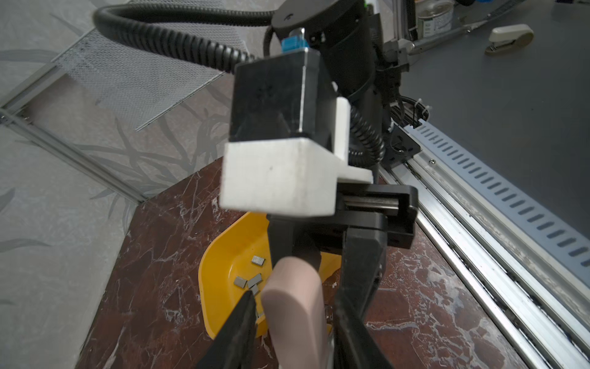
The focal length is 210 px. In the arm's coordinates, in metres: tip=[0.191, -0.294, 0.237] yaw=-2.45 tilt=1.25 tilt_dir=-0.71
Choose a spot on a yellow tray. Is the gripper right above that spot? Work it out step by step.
Yellow tray: pixel (226, 262)
Going straight down, the gripper lands at: (292, 303)
Offset right in the picture ≈ -0.235 m
Offset up in the picture ≈ 0.138 m
Picture right, in the arm's axes = (cos(yaw), sin(yaw)) = (cos(-2.45), sin(-2.45)) = (-0.770, -0.638)
Picture up, in the arm's axes = (-sin(yaw), cos(yaw)) = (0.638, -0.770)
Move = offset right × picture right + offset up × picture up = -0.235 × (-0.770, -0.638) + 0.138 × (0.638, -0.770) = (0.269, 0.044) m
Target = tip + move = (0.191, -0.294) + (0.269, 0.044) = (0.460, -0.250) m
Distance to move = √(0.269² + 0.044²) = 0.273 m
Lined up (within 0.02 m)? 0.273 ≥ 0.02, so no
